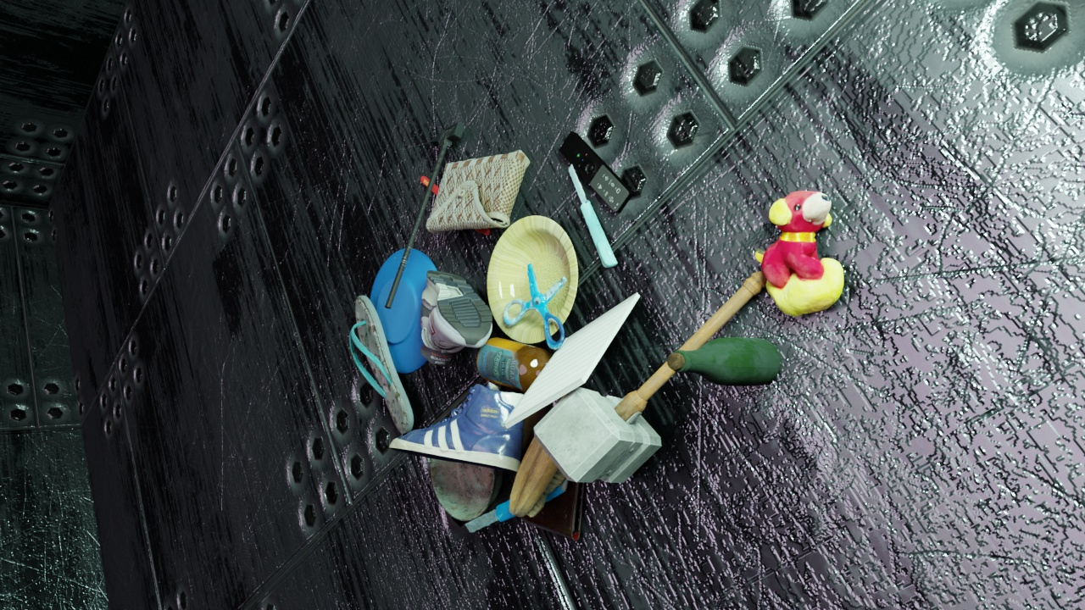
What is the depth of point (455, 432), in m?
1.105
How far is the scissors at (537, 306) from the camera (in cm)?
110.2
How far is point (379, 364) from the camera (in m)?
1.364
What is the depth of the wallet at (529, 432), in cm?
114.5
